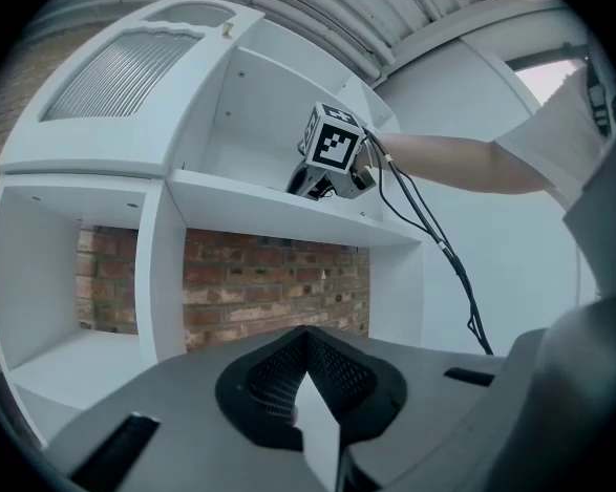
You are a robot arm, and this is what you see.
I'm trying to figure out how much farther back pixel (364, 200) is than pixel (352, 376). Any idea? Answer: 34.4 cm
Which sits further from the lens, pixel (258, 303) or pixel (192, 195)? Answer: pixel (258, 303)
Pixel (351, 133) nearer to the lens than pixel (182, 341)? Answer: yes
depth of pixel (175, 281) Answer: 23.1 cm
